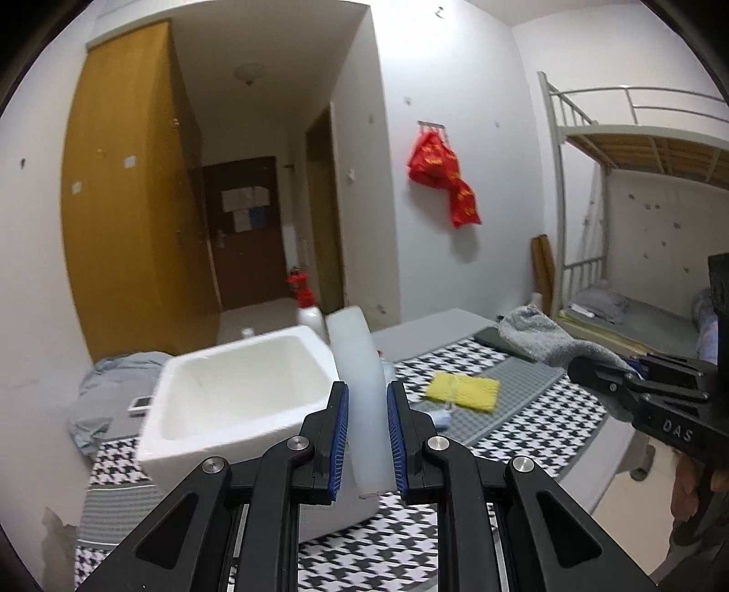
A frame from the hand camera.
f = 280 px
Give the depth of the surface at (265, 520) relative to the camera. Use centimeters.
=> 4.9 cm from the camera.
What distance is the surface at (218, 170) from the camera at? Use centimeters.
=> Estimated at 299.6 cm.
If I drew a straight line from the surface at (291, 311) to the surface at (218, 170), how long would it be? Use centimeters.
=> About 220.5 cm.
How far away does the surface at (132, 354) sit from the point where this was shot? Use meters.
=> It's roughly 1.076 m from the lens.
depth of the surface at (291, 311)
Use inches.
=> 131.1 in or so.
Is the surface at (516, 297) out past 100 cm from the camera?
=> Yes
